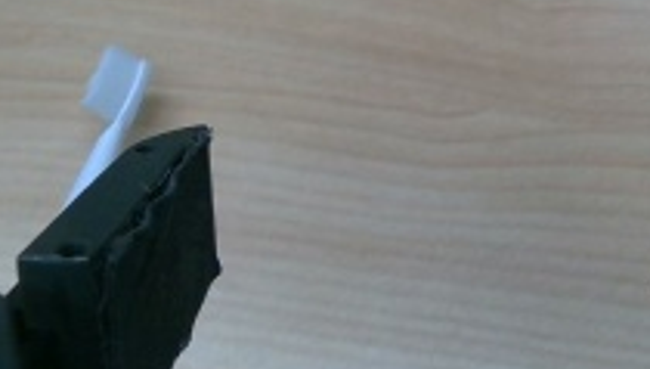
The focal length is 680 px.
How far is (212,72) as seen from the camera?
0.223 meters

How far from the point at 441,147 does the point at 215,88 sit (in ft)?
0.247

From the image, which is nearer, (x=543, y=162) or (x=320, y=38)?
(x=543, y=162)

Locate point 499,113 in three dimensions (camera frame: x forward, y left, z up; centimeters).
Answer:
(20.5, -5.5, 2.2)

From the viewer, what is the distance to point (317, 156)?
202 mm

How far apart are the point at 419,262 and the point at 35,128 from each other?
0.126 metres

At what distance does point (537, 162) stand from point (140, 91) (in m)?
0.119

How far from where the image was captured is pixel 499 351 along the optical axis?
0.553 ft

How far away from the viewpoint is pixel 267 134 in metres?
0.208

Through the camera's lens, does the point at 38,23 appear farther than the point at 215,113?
Yes

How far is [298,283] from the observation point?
183mm

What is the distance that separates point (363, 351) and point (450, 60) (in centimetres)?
9.9

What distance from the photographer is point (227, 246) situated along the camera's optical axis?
0.190 m

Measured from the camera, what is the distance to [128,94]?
0.201 m

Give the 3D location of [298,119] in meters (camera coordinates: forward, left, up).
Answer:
(0.210, 0.008, 0.021)

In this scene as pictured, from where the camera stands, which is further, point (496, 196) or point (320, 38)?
point (320, 38)

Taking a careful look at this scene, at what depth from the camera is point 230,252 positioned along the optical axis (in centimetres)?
18.9

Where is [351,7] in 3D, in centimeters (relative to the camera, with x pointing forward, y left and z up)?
(23.2, -1.0, 6.2)

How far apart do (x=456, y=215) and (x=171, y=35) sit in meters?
0.116

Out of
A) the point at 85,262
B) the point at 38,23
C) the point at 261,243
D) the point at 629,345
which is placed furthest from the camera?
the point at 38,23

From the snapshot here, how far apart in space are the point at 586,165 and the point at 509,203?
1.06 inches

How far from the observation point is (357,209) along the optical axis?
0.192 meters

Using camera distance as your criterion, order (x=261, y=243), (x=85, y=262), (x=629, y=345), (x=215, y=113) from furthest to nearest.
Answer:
(x=215, y=113)
(x=261, y=243)
(x=629, y=345)
(x=85, y=262)
